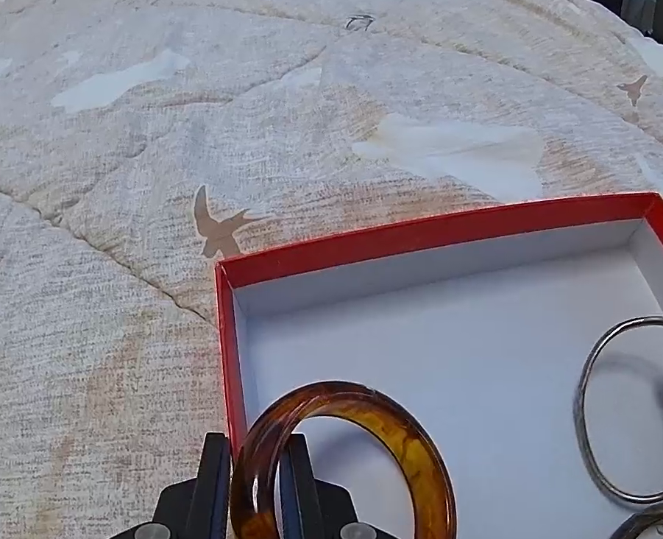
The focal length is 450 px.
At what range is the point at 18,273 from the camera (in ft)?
0.62

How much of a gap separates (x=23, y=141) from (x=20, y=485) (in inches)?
10.20

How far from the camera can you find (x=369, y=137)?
24.2 cm

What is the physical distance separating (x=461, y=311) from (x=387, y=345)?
0.04 m

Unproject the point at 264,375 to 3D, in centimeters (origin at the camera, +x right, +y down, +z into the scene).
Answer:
(-2.4, 3.8, 15.7)

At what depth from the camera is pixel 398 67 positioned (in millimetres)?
307

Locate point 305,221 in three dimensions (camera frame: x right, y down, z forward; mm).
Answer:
(-11, -21, 194)

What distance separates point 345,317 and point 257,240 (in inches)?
1.98

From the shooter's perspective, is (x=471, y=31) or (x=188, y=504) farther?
(x=471, y=31)

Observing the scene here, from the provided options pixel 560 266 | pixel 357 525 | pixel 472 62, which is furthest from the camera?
pixel 472 62

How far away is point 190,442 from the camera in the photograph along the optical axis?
140mm

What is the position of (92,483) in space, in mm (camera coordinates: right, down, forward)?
(-81, 73, 127)

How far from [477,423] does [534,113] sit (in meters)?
0.21

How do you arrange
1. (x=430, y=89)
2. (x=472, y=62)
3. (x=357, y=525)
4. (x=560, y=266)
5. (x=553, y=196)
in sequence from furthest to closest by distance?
1. (x=472, y=62)
2. (x=430, y=89)
3. (x=553, y=196)
4. (x=560, y=266)
5. (x=357, y=525)

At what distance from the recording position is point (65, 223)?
0.685 feet

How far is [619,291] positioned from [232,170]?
0.20 meters

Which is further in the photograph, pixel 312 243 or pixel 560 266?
pixel 560 266

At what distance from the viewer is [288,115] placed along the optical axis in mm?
266

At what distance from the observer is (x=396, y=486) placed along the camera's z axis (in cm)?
13.5

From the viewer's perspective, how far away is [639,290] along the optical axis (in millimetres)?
186

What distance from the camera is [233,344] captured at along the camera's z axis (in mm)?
145

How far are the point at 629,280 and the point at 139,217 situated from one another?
9.55 inches

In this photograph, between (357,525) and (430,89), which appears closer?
(357,525)
